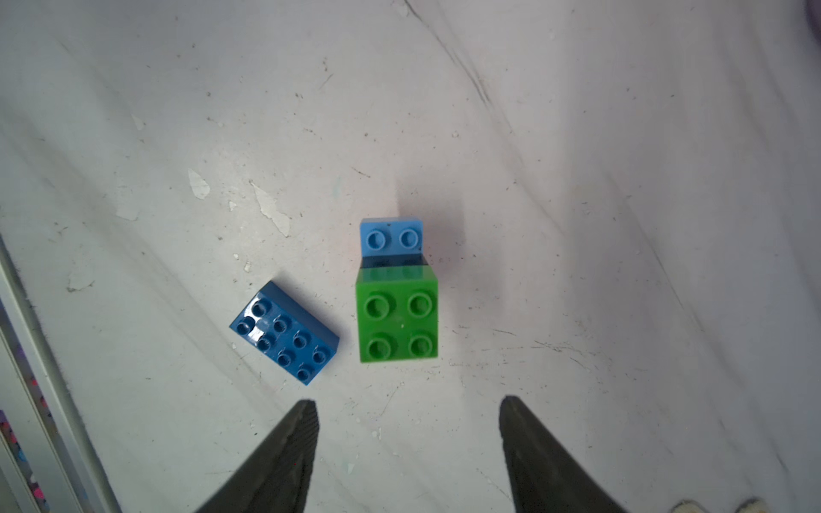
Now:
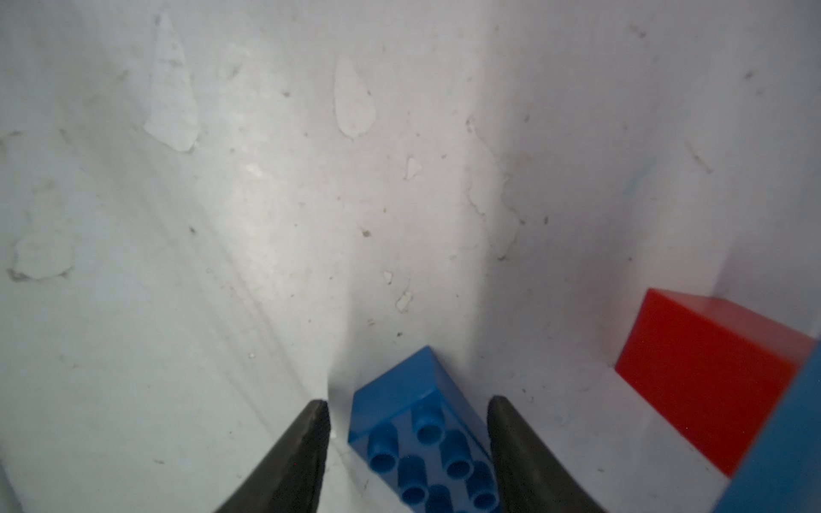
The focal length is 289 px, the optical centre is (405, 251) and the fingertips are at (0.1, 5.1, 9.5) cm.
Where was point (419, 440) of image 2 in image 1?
[255, 315]
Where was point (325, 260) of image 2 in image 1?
[205, 254]
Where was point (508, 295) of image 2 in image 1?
[297, 253]
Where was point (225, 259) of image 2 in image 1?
[160, 263]
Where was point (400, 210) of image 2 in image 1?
[232, 224]
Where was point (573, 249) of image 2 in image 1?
[320, 225]
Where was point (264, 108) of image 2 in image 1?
[162, 195]
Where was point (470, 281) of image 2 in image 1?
[275, 250]
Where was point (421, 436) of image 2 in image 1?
[255, 313]
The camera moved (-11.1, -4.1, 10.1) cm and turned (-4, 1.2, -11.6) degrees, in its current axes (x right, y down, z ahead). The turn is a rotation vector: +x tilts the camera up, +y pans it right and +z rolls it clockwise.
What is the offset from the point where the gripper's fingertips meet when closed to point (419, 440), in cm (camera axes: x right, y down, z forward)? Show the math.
In image 1: (255, 315)
Lens distortion: small
Corrected for the turn = (255, 315) rotated by (4, -1.2, 11.6) degrees = (241, 263)
Disparity in x = 241 − 419 = -178 px
Pixels from centre = 241 − 405 = -164 px
Depth = (focal length × move right − pixels from centre × move ahead) / disparity = (289 × (-11.1) − (-164) × 10.1) / (-178) = (-3207.9 − (-1656.4)) / (-178) = -1551.5 / (-178) = 8.7 cm
Right of the camera ≈ 0.4 cm
Down from the camera ≈ 5.3 cm
From the fingertips = (right, down, depth) − fingertips = (0.4, 5.3, 8.7) − (0.1, 5.1, 9.5) = (0.3, 0.2, -0.8) cm
Between the fingers? yes
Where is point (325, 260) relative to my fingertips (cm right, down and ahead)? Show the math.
In image 1: (205, 254)
Lens distortion: small
Corrected for the turn = (205, 254) rotated by (4, -1.2, 11.6) degrees = (200, 192)
Disparity in x = 200 − 325 = -125 px
Pixels from centre = 200 − 405 = -205 px
Depth = (focal length × move right − pixels from centre × move ahead) / disparity = (289 × (-11.1) − (-205) × 10.1) / (-125) = (-3207.9 − (-2070.5)) / (-125) = -1137.4 / (-125) = 9.1 cm
Right of the camera = (x − centre x) × depth / focal length = (325 − 405) × 9.1 / 289 = -2.5 cm
Down from the camera = (y − centre y) × depth / focal length = (260 − 251) × 9.1 / 289 = 0.3 cm
From the fingertips = (right, down, depth) − fingertips = (-2.5, 0.3, 9.1) − (0.1, 5.1, 9.5) = (-2.6, -4.8, -0.4) cm
Between the fingers? no
